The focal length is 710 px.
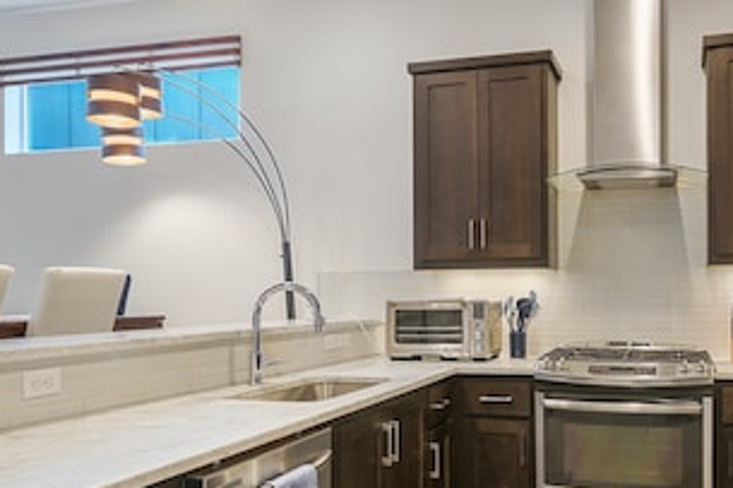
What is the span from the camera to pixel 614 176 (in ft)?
11.5

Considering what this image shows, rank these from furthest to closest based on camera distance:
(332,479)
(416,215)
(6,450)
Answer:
(416,215) → (332,479) → (6,450)

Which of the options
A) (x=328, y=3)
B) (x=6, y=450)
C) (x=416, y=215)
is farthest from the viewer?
(x=328, y=3)

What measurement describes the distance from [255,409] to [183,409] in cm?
23

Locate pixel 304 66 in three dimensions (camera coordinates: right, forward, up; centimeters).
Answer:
(-37, 472, 113)

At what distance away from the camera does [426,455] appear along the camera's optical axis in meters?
3.03

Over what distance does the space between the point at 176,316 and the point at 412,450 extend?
8.51 feet

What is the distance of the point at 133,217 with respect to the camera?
17.1 feet

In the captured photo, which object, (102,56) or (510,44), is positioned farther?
(102,56)

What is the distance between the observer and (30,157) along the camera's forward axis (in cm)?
555

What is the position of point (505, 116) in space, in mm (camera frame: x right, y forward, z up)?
(748, 3731, 666)

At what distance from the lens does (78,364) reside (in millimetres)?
2176

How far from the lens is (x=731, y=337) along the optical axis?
11.2 ft

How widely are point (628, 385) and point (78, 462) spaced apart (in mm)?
2258

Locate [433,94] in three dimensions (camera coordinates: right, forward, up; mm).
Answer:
(383, 3904, 802)

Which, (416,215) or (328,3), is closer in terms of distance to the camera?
(416,215)

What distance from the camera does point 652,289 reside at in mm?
3709

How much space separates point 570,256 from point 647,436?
1225 mm

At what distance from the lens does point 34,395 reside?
6.65 feet

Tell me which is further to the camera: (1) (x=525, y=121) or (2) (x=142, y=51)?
(2) (x=142, y=51)

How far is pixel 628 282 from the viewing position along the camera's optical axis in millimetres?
3762

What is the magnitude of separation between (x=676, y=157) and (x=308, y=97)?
2301mm

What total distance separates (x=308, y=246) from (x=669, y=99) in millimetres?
2326
